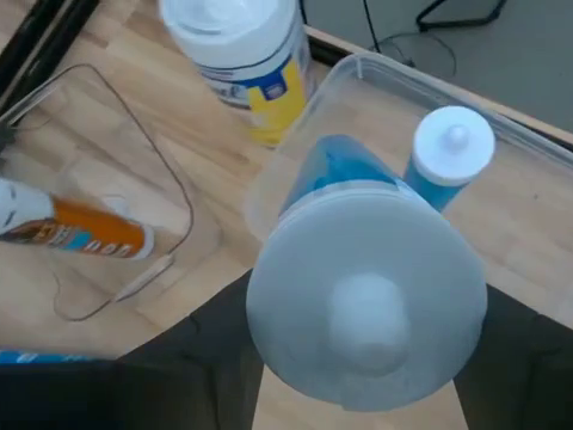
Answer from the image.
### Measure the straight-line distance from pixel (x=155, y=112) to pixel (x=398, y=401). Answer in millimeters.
530 mm.

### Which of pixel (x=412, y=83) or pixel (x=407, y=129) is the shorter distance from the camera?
Pixel (x=412, y=83).

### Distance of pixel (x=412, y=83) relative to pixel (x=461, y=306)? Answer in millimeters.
283 mm.

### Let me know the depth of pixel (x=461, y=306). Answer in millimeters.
77 mm.

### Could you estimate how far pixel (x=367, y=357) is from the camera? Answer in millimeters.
71 mm.

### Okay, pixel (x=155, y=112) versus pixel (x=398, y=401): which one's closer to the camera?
Pixel (x=398, y=401).

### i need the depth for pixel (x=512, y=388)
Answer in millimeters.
65 mm.

